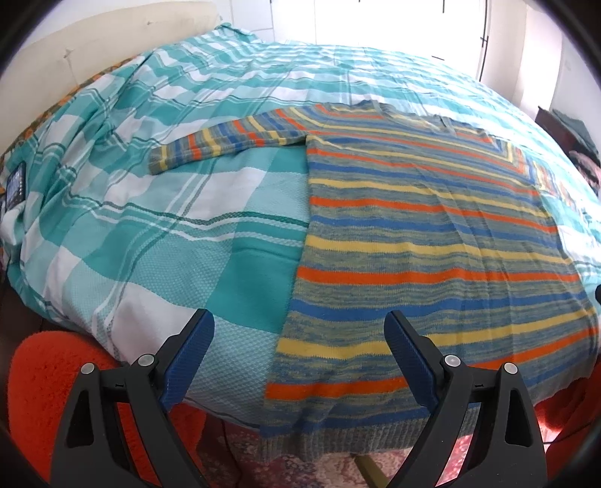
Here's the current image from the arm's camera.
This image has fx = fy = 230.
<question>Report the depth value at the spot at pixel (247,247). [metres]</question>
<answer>0.179 m</answer>
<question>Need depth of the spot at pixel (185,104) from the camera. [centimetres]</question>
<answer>42.5 cm</answer>
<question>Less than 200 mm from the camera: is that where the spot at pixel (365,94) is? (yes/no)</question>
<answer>no</answer>
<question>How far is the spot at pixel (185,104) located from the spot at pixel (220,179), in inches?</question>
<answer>14.2 in</answer>
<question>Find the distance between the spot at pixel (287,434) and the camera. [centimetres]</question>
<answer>10.4 cm</answer>
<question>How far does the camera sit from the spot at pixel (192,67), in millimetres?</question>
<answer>531 mm</answer>
